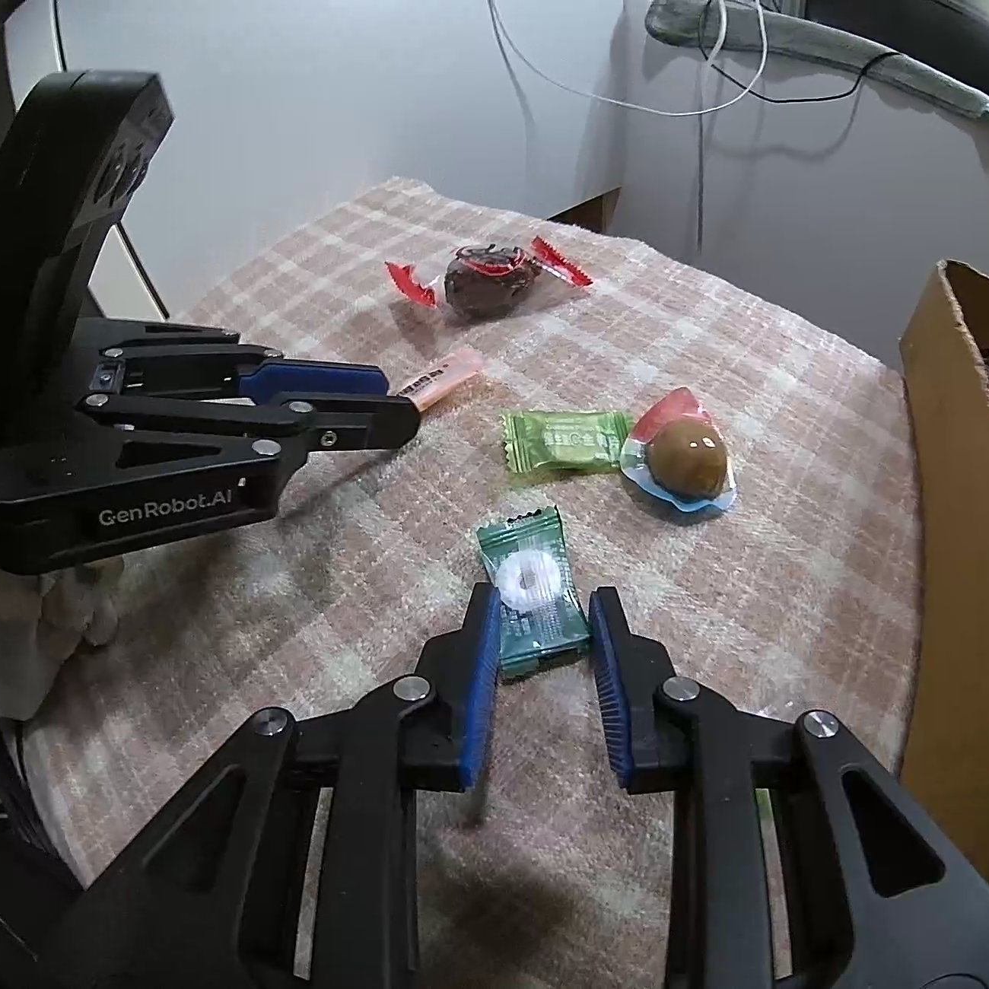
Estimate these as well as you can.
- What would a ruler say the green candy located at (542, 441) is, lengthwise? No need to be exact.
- Approximately 4cm.
